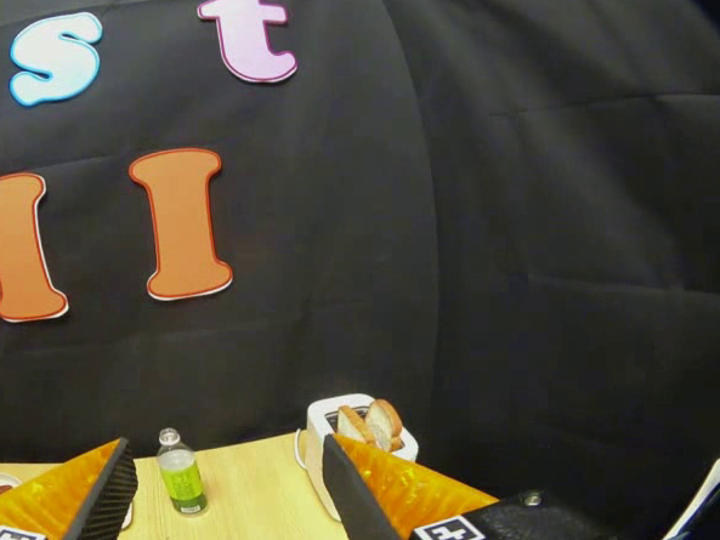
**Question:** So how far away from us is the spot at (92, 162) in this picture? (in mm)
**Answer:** 547 mm

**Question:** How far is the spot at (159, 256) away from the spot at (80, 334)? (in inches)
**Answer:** 9 in

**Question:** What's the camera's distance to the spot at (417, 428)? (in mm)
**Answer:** 1022 mm

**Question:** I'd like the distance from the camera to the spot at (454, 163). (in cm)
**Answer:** 83 cm

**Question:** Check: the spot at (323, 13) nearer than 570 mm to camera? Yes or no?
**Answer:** no

